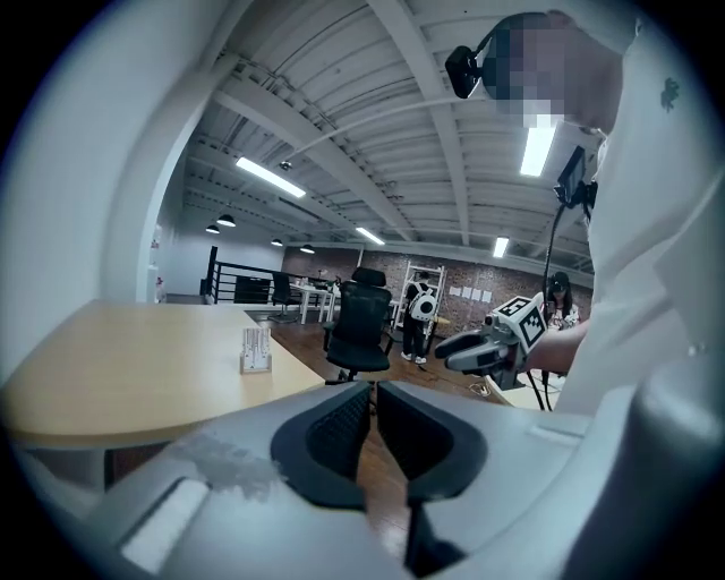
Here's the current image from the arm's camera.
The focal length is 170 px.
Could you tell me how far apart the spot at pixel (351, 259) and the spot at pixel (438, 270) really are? 8.1 feet
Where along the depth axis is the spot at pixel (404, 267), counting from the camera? 15.7 feet
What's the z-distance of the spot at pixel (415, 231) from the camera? 15.2 feet
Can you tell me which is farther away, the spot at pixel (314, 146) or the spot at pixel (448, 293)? the spot at pixel (448, 293)
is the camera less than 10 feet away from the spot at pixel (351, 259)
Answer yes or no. no
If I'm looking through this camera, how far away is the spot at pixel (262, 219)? 13.7 feet
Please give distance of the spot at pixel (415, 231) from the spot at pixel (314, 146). 11.6 feet
